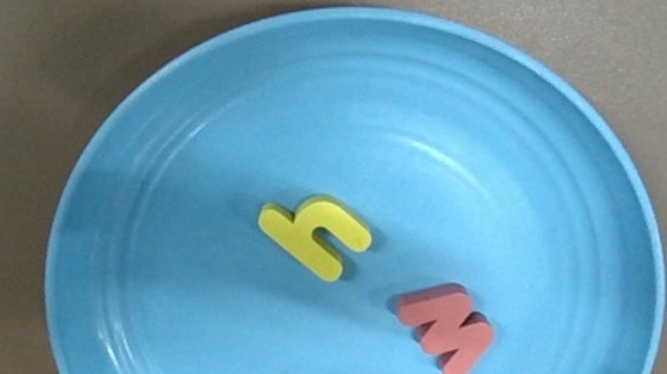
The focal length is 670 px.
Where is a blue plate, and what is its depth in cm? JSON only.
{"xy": [132, 296], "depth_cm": 22.9}
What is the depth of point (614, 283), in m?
0.22
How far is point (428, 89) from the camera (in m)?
0.21
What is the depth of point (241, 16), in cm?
21.0
